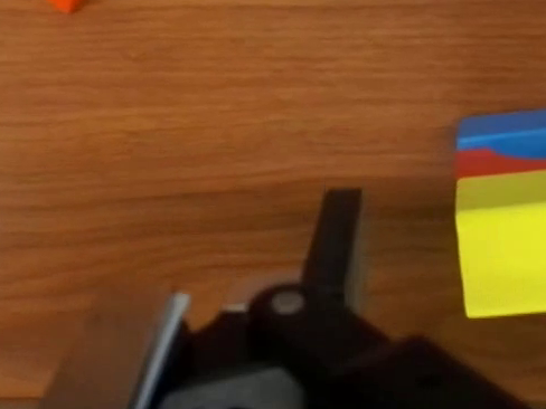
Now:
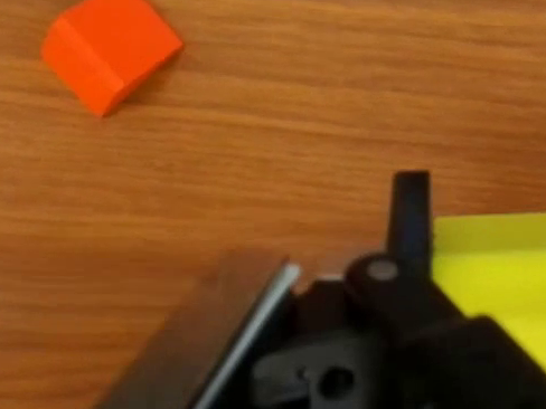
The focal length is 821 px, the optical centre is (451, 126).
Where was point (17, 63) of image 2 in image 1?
out of view
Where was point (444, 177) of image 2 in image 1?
[417, 37]
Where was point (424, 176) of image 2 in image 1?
on the gripper
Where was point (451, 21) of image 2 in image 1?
out of view
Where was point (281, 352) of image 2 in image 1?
on the gripper
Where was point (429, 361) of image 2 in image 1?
on the gripper
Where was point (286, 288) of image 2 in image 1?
on the gripper
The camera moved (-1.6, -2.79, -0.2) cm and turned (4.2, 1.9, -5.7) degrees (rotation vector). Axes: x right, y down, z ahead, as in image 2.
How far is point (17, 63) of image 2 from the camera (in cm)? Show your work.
In image 1: out of view, so can't triangulate
Depth by eye ≈ 27.6 cm
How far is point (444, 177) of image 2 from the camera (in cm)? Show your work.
In image 1: (417, 37)
Lens distortion: small
Corrected for the turn = (417, 37) rotated by (-4.2, -1.9, 5.7) degrees = (396, 93)
Parallax in y = 93 - 177 = -84 px
Pixels from centre = 93 - 126 = -33 px
Depth = (focal length * move down - pixels from centre * move ahead) / parallax = (821 * (-2.79) - (-33) * (-0.2)) / (-84) = (-2290.59 - 6.6) / (-84) = -2297.19 / (-84) = 27.3 cm
